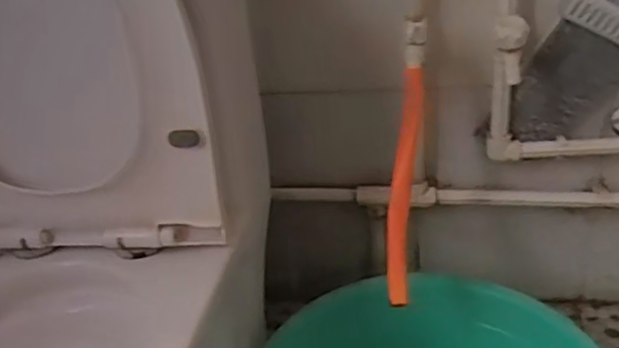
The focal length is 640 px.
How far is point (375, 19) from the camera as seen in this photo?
0.868m

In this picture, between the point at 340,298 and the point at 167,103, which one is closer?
the point at 167,103

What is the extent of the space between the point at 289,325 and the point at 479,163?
15.21 inches

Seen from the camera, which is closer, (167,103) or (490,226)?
(167,103)

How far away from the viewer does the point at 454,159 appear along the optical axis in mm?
1000

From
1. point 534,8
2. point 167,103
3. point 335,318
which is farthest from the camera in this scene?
point 335,318

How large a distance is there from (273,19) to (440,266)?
53.1 cm

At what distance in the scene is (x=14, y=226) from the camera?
754mm

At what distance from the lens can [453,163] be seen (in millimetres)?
1003

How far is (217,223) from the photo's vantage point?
719 millimetres

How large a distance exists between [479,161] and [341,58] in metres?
0.288

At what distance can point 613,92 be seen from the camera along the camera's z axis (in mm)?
881

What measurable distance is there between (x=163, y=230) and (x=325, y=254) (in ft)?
1.403

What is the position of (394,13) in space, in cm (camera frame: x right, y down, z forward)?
(11.4, -21.6, 86.2)

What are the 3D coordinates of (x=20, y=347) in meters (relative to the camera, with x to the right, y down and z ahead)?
(-0.336, 0.202, 0.745)

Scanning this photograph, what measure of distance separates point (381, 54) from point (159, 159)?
1.187 ft

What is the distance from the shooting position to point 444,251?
3.608 feet

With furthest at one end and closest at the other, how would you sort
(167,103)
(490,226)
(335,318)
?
(490,226) → (335,318) → (167,103)

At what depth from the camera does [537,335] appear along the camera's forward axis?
838mm

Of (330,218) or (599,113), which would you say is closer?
(599,113)

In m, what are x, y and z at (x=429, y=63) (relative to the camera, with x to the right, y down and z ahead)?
(0.171, -0.156, 0.910)

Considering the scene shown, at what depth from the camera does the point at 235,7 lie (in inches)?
31.39
